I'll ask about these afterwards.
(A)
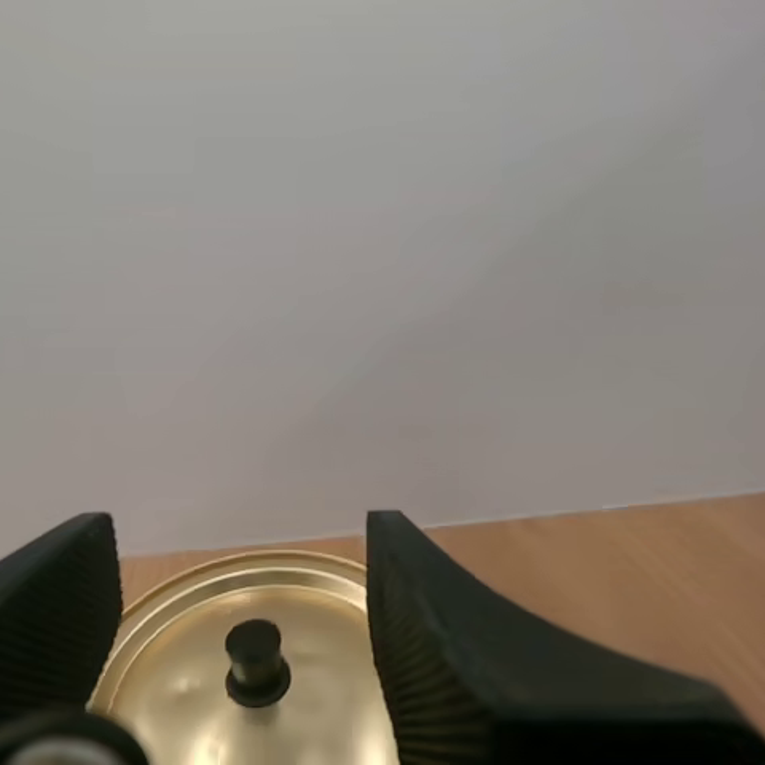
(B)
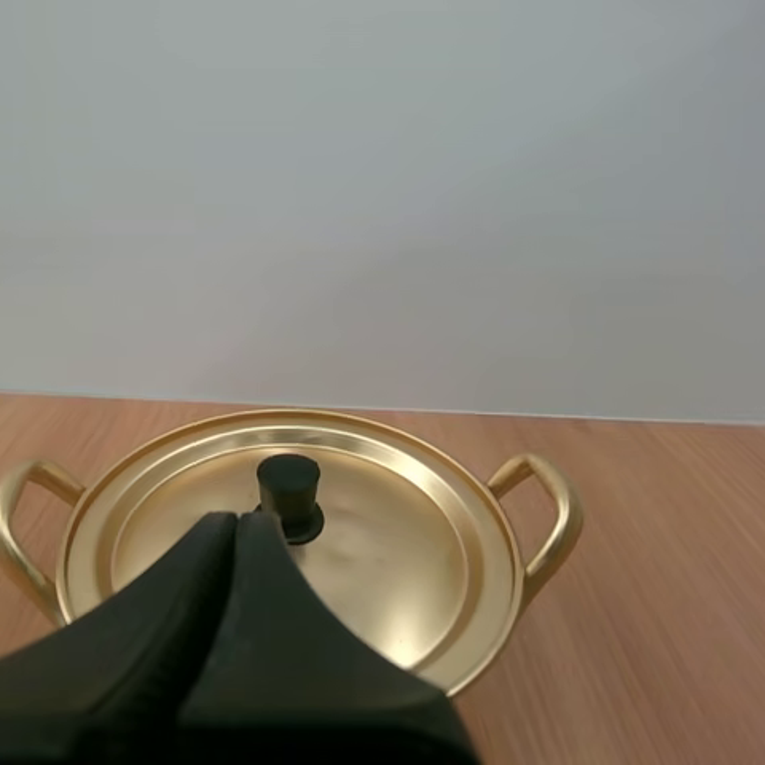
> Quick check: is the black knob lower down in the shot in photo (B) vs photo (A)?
No.
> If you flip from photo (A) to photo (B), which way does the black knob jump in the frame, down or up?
Up.
